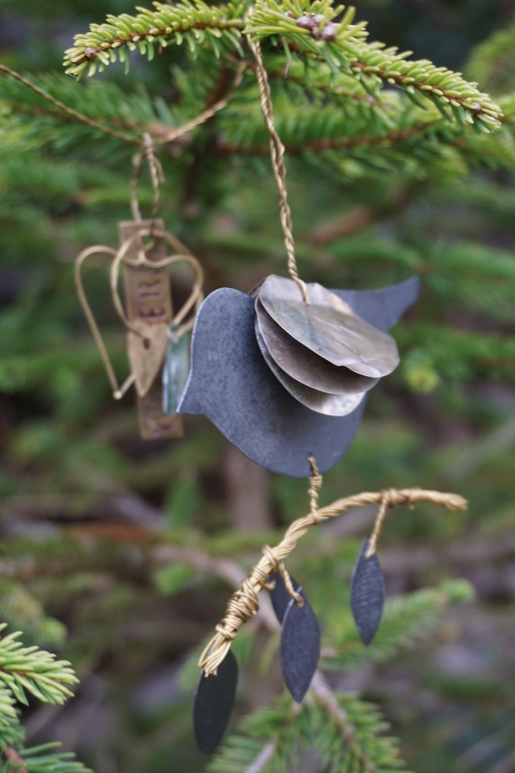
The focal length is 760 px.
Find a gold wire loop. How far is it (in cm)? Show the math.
Location: (276, 162)
Opposite edges: (248, 35), (304, 301)
Size in pixels = sqrt((304 - 248)^2 + (301 - 35)^2) = 272 px
Physical size ≈ 9.5 cm
Depth = focal length * physical size / size in pixels = 760 * 9.5 / 272 = 26.5 cm
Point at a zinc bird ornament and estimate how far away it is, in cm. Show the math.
Location: (292, 354)
Opposite edges: (258, 42), (289, 475)
Size in pixels = sqrt((289 - 258)^2 + (475 - 42)^2) = 434 px
Physical size ≈ 14.4 cm
Depth = focal length * physical size / size in pixels = 760 * 14.4 / 434 = 25.2 cm
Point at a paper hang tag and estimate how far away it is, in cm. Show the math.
Location: (154, 315)
Opposite edges: (140, 221), (157, 439)
Size in pixels = sqrt((157 - 140)^2 + (439 - 221)^2) = 219 px
Physical size ≈ 8.7 cm
Depth = focal length * physical size / size in pixels = 760 * 8.7 / 219 = 30.2 cm
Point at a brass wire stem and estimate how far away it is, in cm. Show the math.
Location: (284, 549)
Opposite edges: (198, 660), (437, 491)
Size in pixels = sqrt((437 - 198)^2 + (660 - 491)^2) = 293 px
Physical size ≈ 9.7 cm
Depth = focal length * physical size / size in pixels = 760 * 9.7 / 293 = 25.2 cm
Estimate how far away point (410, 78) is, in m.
0.237
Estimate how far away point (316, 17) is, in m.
0.227
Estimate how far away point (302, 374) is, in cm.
24.4
